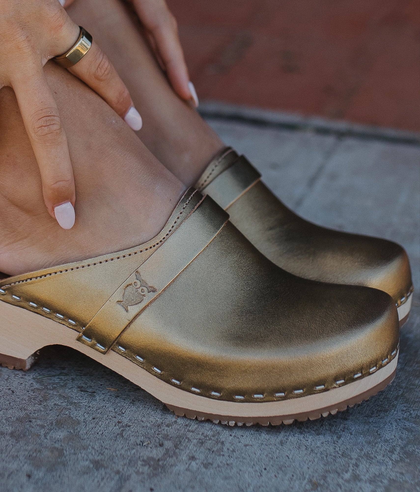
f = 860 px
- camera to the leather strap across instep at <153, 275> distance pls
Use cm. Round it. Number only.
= 42
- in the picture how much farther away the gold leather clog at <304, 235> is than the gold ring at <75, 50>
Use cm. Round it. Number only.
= 8
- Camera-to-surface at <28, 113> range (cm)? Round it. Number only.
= 41
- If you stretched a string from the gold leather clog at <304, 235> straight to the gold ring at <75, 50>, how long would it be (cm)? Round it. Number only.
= 17
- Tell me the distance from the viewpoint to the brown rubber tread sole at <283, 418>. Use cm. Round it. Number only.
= 42
